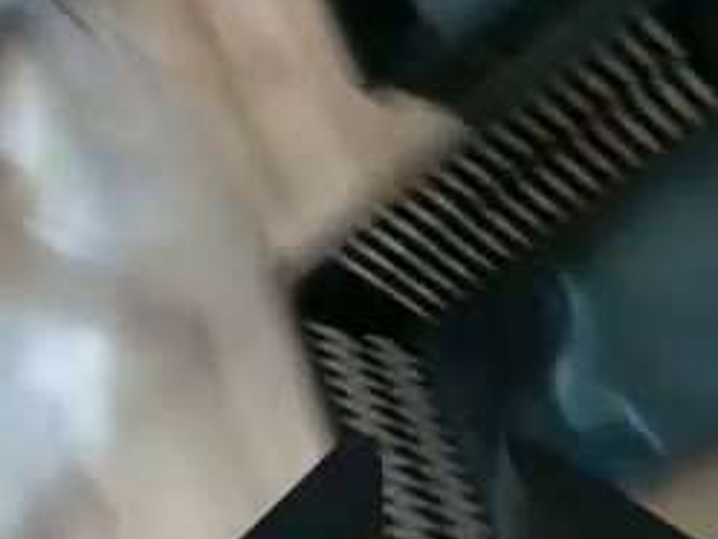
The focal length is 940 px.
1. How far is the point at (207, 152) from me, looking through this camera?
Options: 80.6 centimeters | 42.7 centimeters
42.7 centimeters
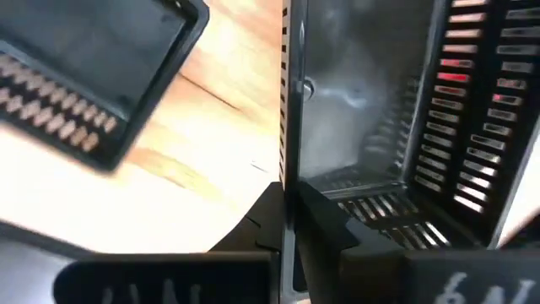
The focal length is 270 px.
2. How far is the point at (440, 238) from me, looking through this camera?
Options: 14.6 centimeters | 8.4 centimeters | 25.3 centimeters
14.6 centimeters
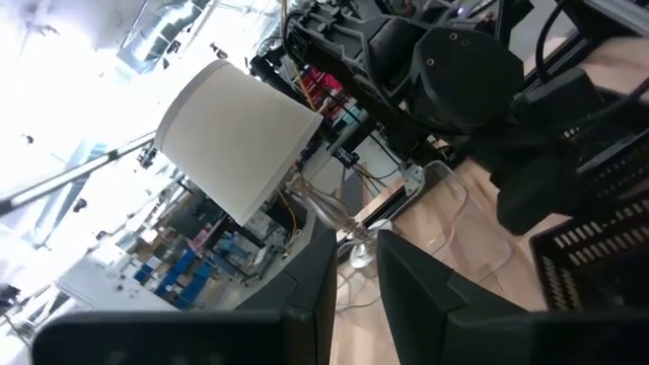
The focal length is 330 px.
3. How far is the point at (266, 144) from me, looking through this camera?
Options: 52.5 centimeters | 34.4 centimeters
52.5 centimeters
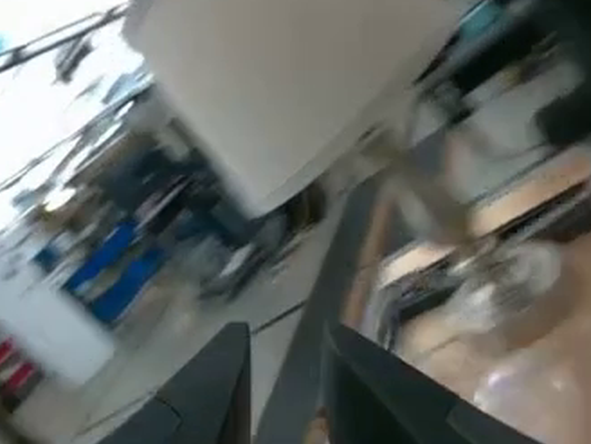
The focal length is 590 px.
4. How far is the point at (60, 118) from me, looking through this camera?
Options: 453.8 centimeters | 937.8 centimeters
453.8 centimeters
